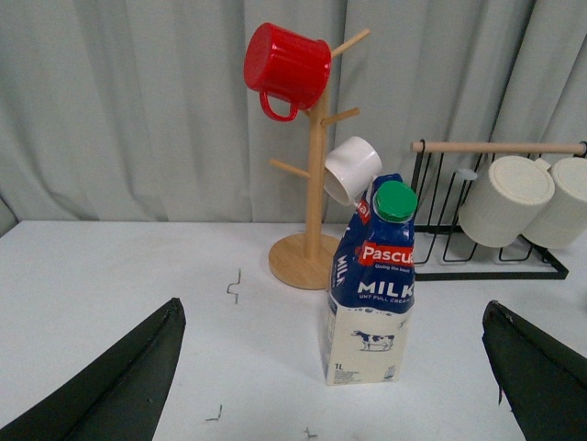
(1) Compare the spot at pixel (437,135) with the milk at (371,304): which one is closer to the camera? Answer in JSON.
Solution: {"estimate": "milk at (371,304)"}
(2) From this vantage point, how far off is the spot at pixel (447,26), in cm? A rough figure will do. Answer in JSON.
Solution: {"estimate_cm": 46}
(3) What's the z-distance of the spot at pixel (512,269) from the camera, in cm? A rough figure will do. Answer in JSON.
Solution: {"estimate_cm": 53}
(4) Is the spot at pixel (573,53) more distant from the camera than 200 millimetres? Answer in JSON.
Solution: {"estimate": true}
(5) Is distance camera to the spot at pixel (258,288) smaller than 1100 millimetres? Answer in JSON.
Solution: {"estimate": true}
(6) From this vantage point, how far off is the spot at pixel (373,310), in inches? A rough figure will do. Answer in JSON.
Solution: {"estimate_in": 12}
